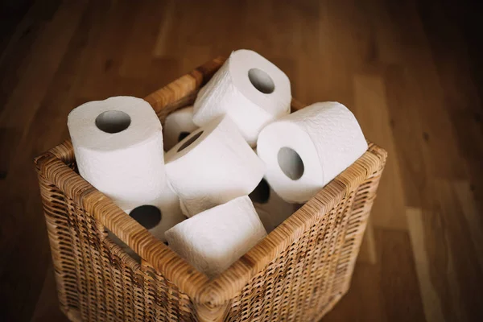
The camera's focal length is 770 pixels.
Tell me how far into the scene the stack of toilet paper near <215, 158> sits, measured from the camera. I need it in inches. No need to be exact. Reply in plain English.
In camera coordinates, the stack of toilet paper near <215, 158> has a depth of 36 inches.

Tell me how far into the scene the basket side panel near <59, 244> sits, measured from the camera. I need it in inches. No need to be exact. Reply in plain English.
In camera coordinates, the basket side panel near <59, 244> has a depth of 38 inches.

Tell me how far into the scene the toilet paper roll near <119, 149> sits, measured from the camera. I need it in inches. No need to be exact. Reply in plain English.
In camera coordinates, the toilet paper roll near <119, 149> has a depth of 34 inches.

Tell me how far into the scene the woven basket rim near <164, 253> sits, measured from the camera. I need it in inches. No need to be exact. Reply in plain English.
In camera coordinates, the woven basket rim near <164, 253> has a depth of 32 inches.

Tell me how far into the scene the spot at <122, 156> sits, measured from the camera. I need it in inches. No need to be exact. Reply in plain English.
In camera coordinates, the spot at <122, 156> has a depth of 34 inches.

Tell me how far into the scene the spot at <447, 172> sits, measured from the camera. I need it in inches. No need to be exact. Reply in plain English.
In camera coordinates, the spot at <447, 172> has a depth of 55 inches.

